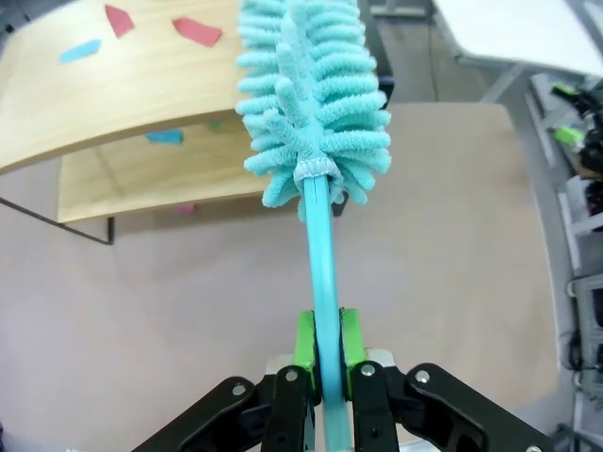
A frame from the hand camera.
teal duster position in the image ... column 316, row 104
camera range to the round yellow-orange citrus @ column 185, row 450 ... Not found.
